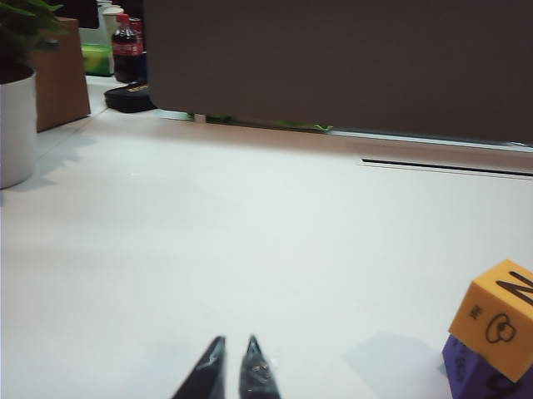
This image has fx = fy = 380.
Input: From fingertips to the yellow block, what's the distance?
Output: 22.3 centimetres.
